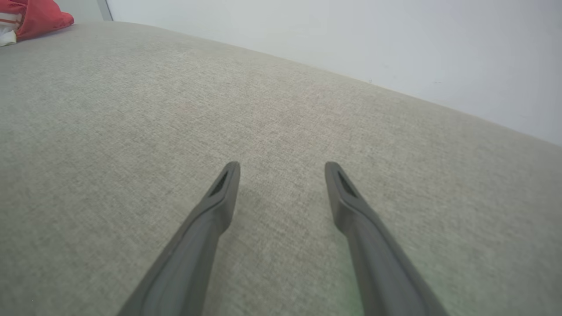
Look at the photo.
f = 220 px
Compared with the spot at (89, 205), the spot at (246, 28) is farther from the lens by 0.416 metres.
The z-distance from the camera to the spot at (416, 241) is 0.102 metres.
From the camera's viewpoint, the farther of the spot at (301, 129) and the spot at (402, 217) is the spot at (301, 129).
